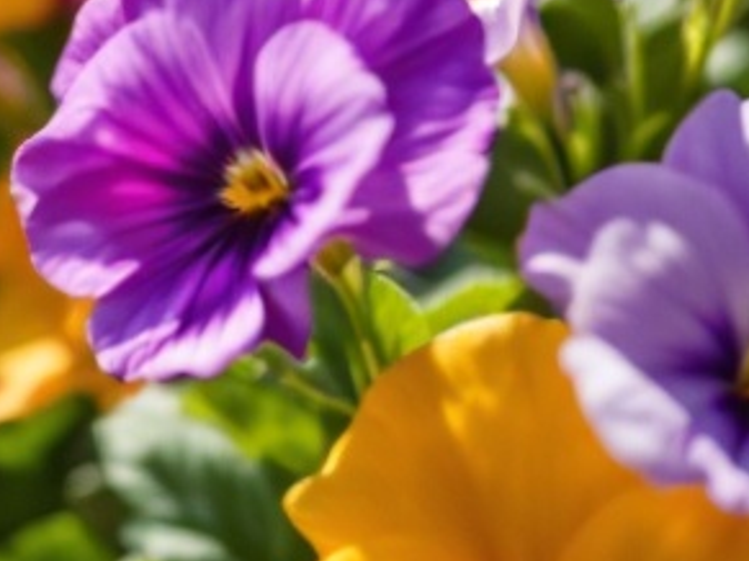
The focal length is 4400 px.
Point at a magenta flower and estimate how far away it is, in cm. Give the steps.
Location: (248, 147)
Edges: (42, 274), (469, 16)
Size in pixels = √((469 - 42)² + (274 - 16)²) = 499 px
True size ≈ 4.6 cm
Depth = focal length · true size / size in pixels = 4400 · 4.6 / 499 = 40.6 cm
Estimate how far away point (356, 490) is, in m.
0.410
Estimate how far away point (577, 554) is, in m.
0.405
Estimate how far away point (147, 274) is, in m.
0.407
